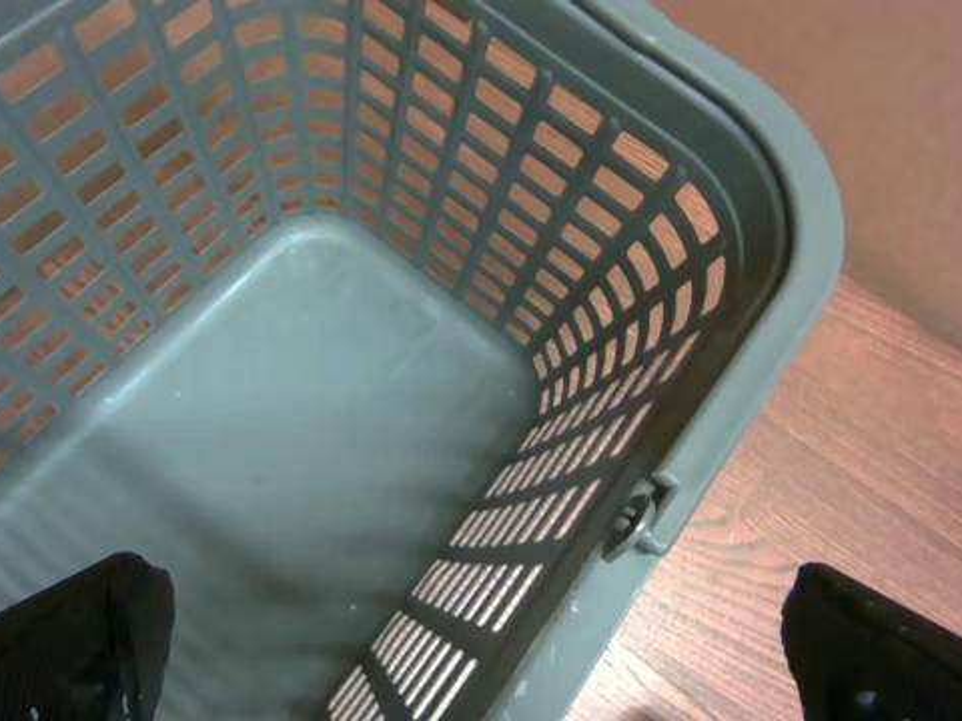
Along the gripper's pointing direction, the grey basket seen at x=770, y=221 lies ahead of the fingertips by 15.1 centimeters.
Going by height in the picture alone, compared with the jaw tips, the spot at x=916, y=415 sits higher.
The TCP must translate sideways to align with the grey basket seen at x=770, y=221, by 10.3 centimeters right.
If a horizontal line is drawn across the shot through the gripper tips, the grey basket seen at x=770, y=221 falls above it.
